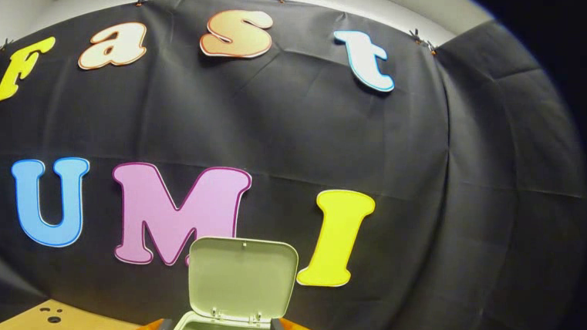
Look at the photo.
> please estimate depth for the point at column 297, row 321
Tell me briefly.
Looks like 60.5 cm.
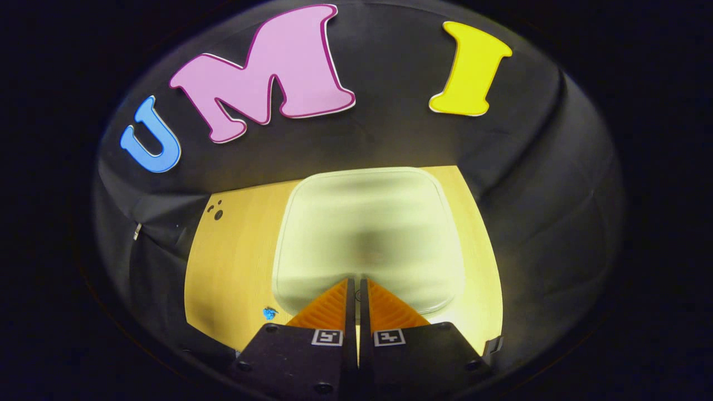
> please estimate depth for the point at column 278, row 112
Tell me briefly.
Looks like 27.6 cm.
